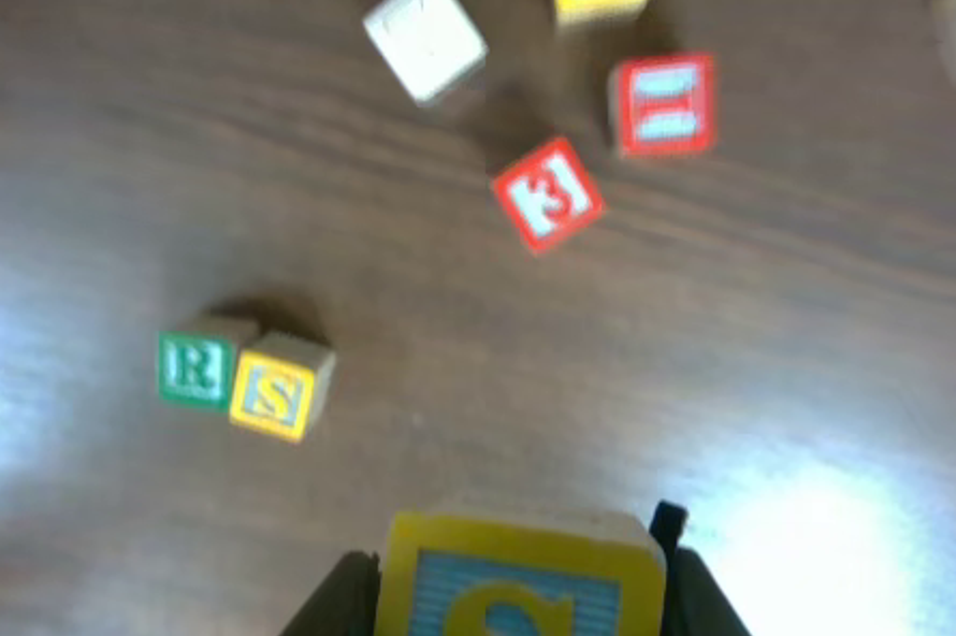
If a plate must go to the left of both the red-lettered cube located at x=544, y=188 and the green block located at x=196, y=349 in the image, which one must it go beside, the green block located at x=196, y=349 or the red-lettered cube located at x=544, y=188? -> The green block
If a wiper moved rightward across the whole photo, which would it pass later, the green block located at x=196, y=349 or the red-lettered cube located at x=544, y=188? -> The red-lettered cube
